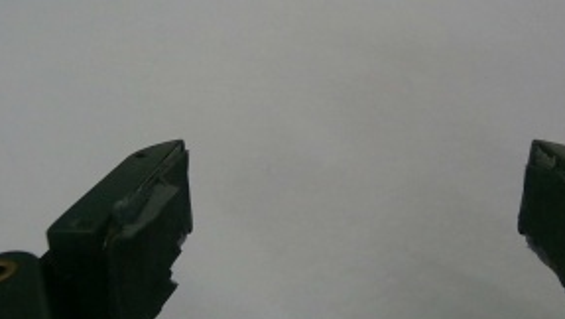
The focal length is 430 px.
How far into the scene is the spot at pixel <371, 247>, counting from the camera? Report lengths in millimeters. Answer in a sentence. The spot at pixel <371, 247> appears at a camera distance of 160 mm.
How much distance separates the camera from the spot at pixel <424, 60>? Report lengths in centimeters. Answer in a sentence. The spot at pixel <424, 60> has a depth from the camera of 18.9 cm.
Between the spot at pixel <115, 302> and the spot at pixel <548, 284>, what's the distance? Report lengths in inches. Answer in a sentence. The 3D distance between the spot at pixel <115, 302> and the spot at pixel <548, 284> comes to 5.3 in.
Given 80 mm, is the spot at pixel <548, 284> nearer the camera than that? no
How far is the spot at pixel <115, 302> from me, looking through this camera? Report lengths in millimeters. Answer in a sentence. The spot at pixel <115, 302> appears at a camera distance of 69 mm.
